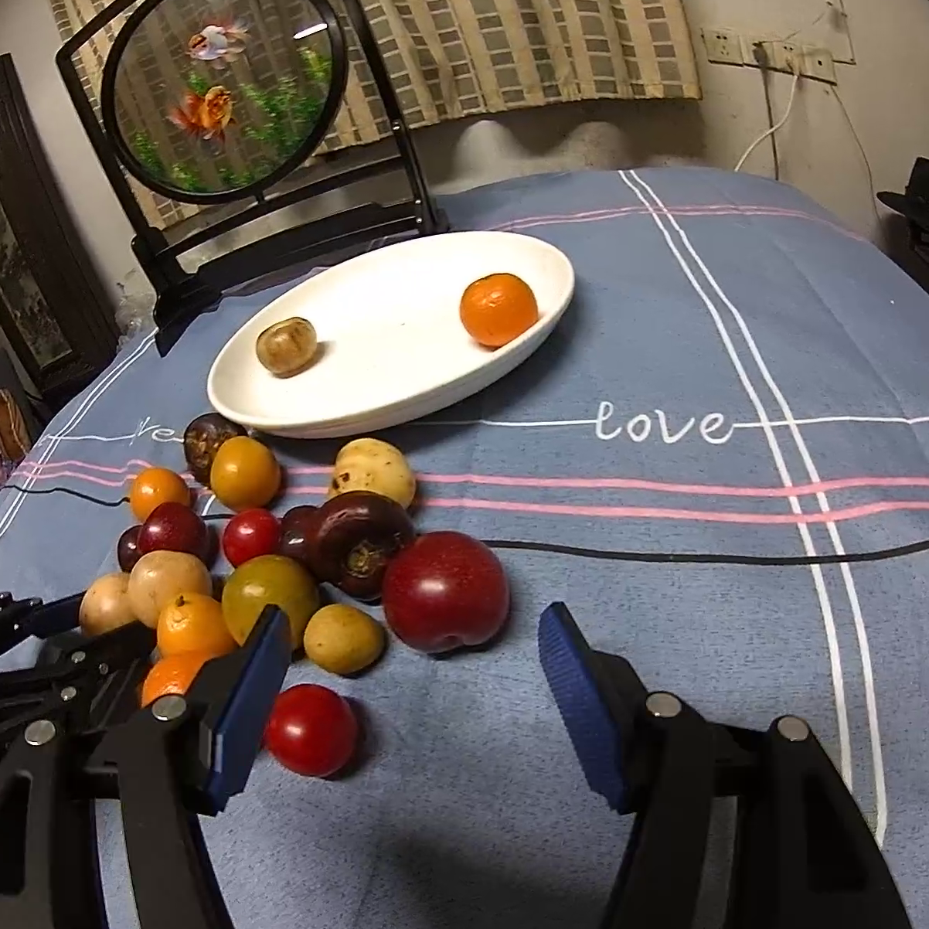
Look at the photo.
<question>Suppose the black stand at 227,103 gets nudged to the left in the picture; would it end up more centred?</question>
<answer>No.</answer>
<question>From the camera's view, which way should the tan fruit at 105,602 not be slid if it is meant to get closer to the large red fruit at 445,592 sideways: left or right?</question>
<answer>Left.</answer>
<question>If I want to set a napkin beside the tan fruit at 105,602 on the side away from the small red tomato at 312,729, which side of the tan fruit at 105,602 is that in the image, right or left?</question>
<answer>Left.</answer>
